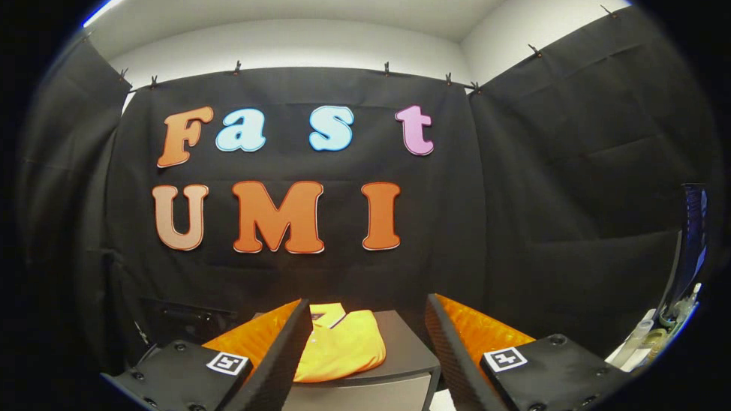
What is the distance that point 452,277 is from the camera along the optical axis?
1.111m

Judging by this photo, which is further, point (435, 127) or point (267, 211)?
point (435, 127)

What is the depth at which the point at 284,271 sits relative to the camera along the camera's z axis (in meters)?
0.952

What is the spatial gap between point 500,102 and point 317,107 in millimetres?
995

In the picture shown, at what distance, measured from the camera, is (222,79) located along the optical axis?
1.005 m

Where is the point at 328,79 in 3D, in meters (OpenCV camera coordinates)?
(-0.211, -0.796, 1.160)

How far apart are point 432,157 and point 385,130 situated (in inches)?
11.41

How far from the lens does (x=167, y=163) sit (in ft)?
2.789

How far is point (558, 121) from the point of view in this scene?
28.52 inches

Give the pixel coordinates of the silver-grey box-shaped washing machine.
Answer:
[363,410]

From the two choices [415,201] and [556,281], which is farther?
[415,201]

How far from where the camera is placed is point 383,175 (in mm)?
1118

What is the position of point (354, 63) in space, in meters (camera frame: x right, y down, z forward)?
(-0.084, -1.160, 1.439)

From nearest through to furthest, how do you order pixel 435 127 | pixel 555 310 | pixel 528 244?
pixel 555 310, pixel 528 244, pixel 435 127

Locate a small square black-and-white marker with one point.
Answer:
[229,364]

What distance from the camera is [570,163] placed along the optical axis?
0.705 meters

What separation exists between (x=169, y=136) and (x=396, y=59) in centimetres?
168.0

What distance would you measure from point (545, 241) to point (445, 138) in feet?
2.648

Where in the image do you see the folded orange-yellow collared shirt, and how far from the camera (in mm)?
(337, 352), 373 mm

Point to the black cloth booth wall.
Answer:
[542,207]

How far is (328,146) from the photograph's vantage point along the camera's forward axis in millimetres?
1083
